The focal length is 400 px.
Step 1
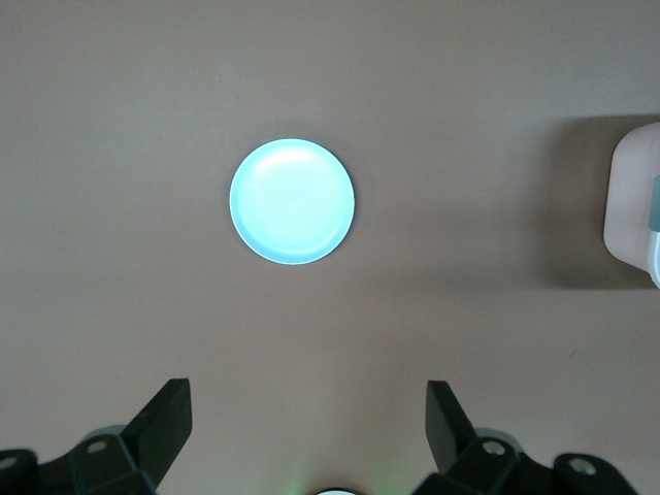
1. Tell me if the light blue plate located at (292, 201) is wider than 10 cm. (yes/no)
yes
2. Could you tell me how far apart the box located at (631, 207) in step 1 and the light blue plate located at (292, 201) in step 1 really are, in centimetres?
The Euclidean distance from the box located at (631, 207) in step 1 to the light blue plate located at (292, 201) in step 1 measures 45.7 cm.
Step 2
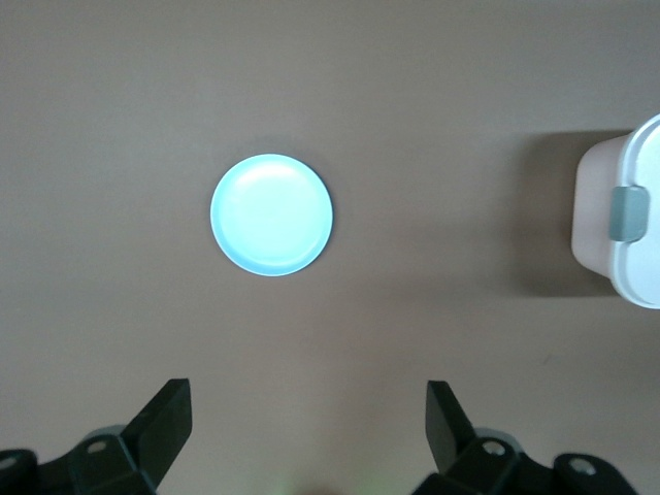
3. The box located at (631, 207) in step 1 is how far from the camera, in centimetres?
As far as I can tell, the box located at (631, 207) in step 1 is 51.3 cm from the camera.
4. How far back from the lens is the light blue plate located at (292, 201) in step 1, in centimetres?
The light blue plate located at (292, 201) in step 1 lies at roughly 60.2 cm from the camera.
